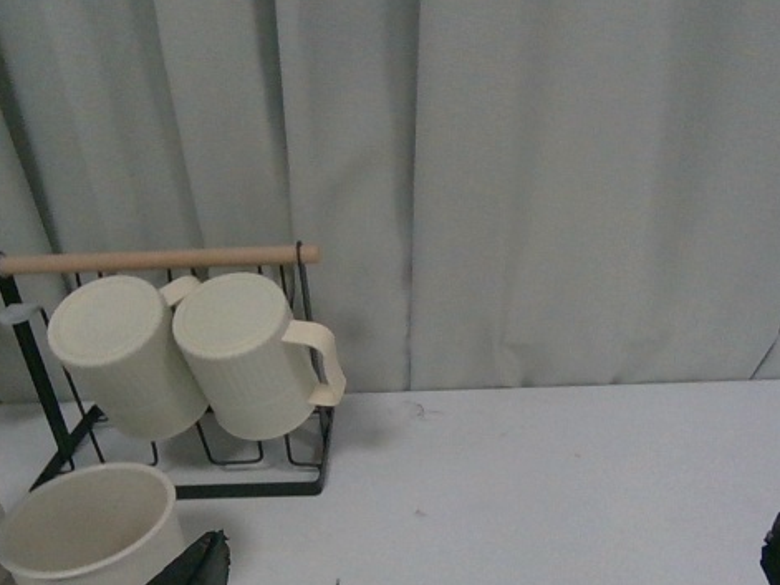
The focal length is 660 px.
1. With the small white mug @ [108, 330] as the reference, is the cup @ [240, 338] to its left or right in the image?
Right
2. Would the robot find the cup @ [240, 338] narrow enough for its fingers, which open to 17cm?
Yes
